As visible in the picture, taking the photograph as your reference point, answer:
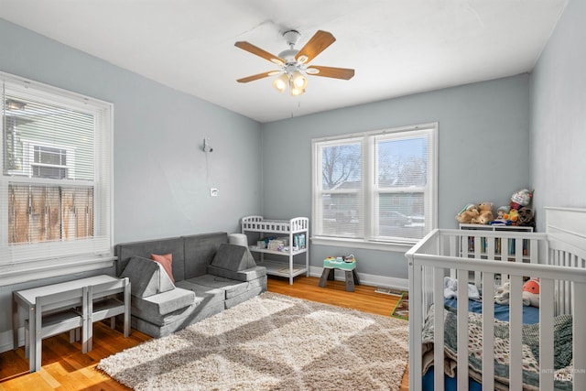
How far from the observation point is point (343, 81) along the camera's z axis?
127 inches

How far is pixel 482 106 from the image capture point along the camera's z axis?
3283mm

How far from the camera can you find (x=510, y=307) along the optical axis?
1169 millimetres

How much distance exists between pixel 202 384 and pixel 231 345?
0.49m

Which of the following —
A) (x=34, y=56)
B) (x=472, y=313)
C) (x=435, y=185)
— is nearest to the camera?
(x=472, y=313)

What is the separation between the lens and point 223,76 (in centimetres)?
317

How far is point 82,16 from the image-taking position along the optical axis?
7.10 feet

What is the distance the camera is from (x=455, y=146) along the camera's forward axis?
344cm

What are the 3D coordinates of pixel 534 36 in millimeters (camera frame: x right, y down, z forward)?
(1961, -1295, 2359)

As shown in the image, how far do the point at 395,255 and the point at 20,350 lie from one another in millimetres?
3825

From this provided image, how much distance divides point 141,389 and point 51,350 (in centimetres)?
109

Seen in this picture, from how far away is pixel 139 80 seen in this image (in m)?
3.16

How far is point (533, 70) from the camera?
2.93 meters

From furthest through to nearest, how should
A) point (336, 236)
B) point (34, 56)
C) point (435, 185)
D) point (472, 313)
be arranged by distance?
point (336, 236), point (435, 185), point (34, 56), point (472, 313)

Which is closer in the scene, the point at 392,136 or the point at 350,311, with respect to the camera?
the point at 350,311

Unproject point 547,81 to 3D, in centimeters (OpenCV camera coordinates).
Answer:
(216, -96, 246)

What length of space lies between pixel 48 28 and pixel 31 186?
127cm

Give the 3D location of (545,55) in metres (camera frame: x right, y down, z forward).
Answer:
(2.18, -1.21, 2.51)

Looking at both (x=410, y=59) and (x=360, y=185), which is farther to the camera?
(x=360, y=185)

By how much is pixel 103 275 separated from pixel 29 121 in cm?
146

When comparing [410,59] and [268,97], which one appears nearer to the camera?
[410,59]

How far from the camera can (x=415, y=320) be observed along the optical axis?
1389mm

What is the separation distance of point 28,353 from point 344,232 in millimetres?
3483
